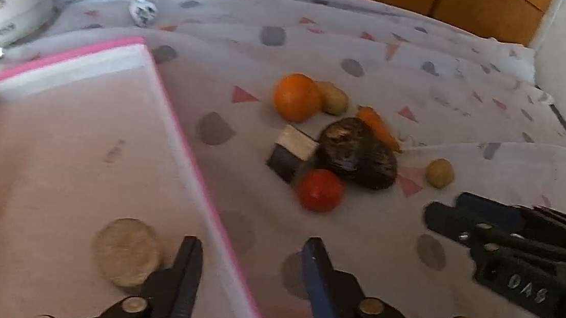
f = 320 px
<question>To put the shallow pink-rimmed box at (69, 143) where the orange at (297, 97) is, should it go right or left in the photo?</question>
<answer>right</answer>
<question>The orange at (297, 97) doesn't move, so does the patterned cloth at (460, 97) have to travel farther from the camera or closer to the camera to get to it?</question>
<answer>closer</answer>
<question>Along the horizontal axis of the image, is the patterned cloth at (460, 97) left or right of the orange at (297, 97)?</question>
<answer>right</answer>
<question>Check this for me: is the orange at (297, 97) wider than 1.7 centimetres? (Y/N)</question>
<answer>Y</answer>
